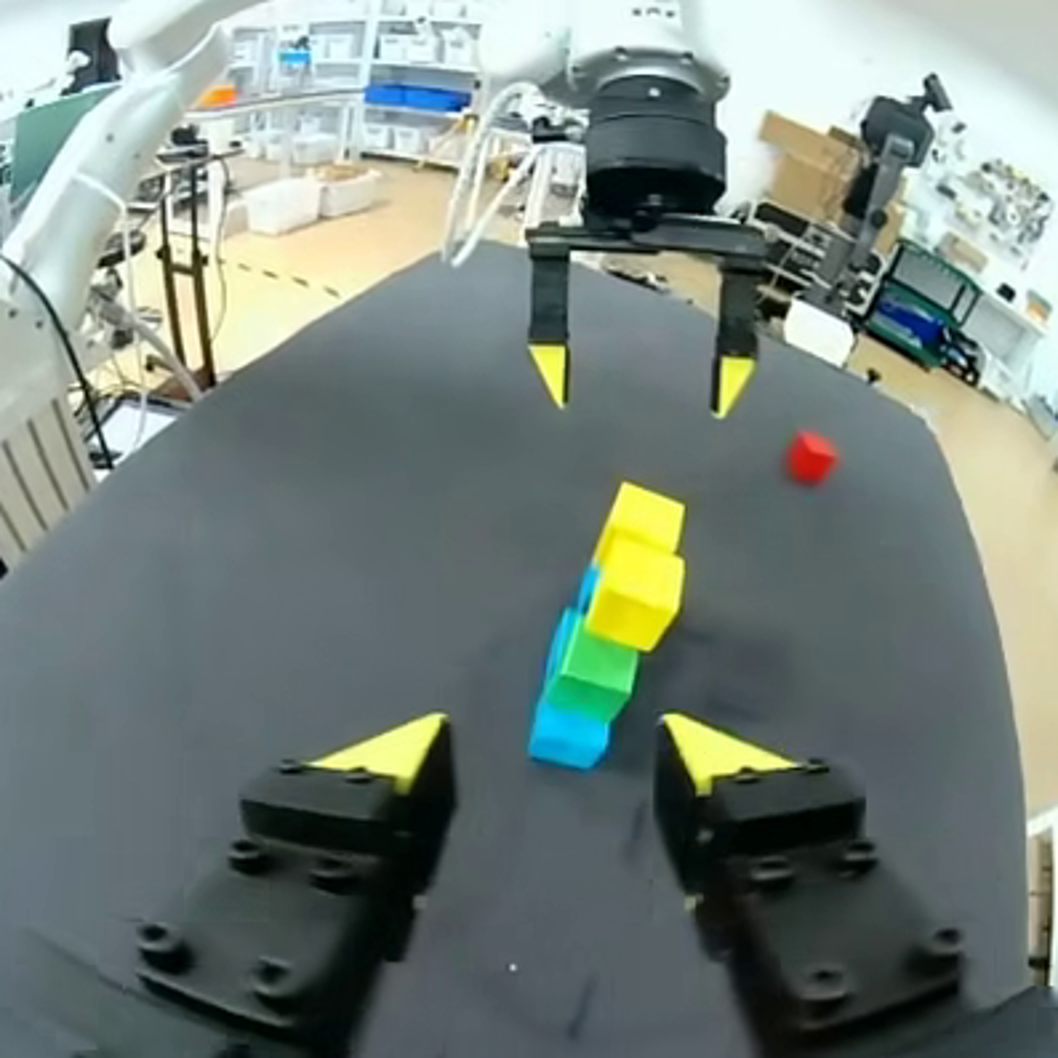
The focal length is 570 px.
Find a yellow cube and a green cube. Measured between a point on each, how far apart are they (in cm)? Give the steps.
Yellow cube: at (638, 598), depth: about 21.3 cm
Green cube: at (590, 683), depth: about 21.7 cm
Gap across the image: about 3.9 cm
Depth gap = 21.7 - 21.3 = 0.4 cm
Distance = sqrt(gap across the image^2 + depth gap^2) = sqrt(3.9^2 + 0.4^2) = 3.9 cm
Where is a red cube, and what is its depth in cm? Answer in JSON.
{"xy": [814, 457], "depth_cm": 44.5}
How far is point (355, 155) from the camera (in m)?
3.320
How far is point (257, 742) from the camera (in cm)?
21.4
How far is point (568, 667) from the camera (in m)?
0.218
